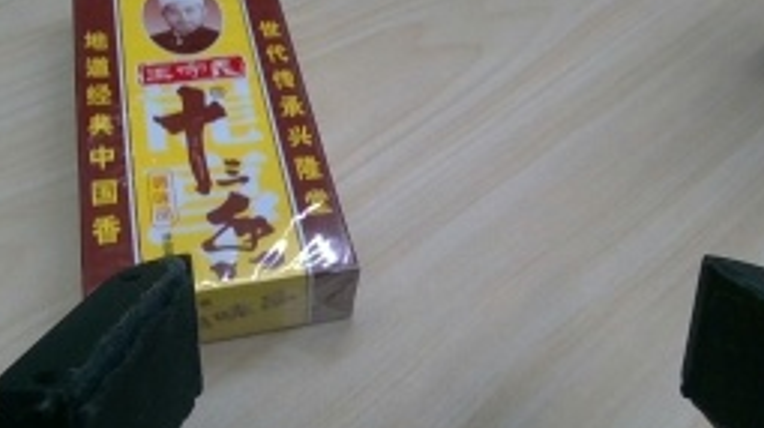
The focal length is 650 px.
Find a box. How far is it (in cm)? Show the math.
Pixel: (208, 145)
Endpoints: (80, 155), (322, 148)
Span in pixels = sqrt((322 - 80)**2 + (155 - 148)**2) = 242 px
Physical span ~ 5.8 cm
Distance from the camera = focal length * physical span / span in pixels = 650 * 5.8 / 242 = 15.6 cm
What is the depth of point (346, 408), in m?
0.16
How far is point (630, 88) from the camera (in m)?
0.24
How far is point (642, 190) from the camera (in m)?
0.21
